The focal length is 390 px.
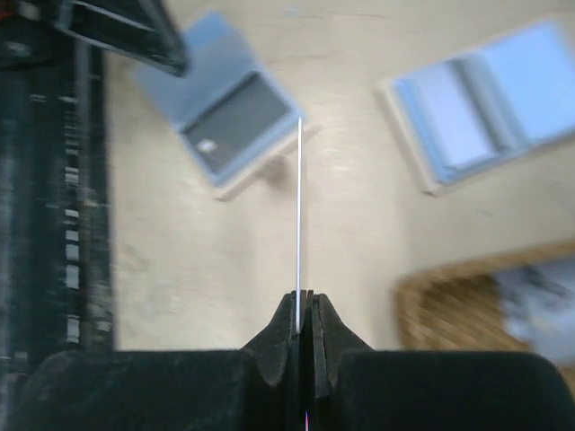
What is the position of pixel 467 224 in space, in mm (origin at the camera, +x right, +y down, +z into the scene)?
(144, 7, 301)

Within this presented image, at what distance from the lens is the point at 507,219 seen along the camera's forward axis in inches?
11.68

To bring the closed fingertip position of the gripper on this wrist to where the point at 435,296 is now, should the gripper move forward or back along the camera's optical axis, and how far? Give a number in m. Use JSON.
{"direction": "forward", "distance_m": 0.147}

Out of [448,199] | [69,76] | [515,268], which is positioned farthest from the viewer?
[69,76]

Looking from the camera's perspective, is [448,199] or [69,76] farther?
[69,76]

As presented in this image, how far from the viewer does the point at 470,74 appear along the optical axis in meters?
0.313

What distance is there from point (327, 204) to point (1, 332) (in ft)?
0.994

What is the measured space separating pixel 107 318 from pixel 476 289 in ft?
1.004

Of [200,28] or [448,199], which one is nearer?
[448,199]

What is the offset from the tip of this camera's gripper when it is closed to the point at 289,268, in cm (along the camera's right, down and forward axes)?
(-0.5, 0.6, 17.5)

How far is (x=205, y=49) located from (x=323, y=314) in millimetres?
329

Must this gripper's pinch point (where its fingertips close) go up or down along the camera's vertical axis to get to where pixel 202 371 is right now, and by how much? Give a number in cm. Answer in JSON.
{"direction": "up", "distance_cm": 2.4}

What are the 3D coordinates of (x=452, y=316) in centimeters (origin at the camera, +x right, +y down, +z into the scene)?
(12.6, 7.7, 28.9)

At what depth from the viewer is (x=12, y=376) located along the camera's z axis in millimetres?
341

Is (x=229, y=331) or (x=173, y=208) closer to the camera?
(x=229, y=331)

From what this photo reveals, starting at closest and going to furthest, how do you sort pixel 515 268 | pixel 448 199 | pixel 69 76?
pixel 515 268, pixel 448 199, pixel 69 76

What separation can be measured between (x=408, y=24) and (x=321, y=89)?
9.7 cm

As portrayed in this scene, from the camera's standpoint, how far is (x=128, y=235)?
35.2cm

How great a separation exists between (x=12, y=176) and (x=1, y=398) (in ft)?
0.637

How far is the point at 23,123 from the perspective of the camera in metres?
0.384

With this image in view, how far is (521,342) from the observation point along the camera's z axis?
0.277 meters

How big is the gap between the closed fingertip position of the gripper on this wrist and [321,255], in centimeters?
17.4

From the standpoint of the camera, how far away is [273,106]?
0.348m

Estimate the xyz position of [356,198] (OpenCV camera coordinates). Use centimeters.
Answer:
(5.7, -1.4, 32.1)

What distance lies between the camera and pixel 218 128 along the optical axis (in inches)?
13.91

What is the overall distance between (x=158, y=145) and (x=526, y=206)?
318 mm

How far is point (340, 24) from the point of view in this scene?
0.350 meters
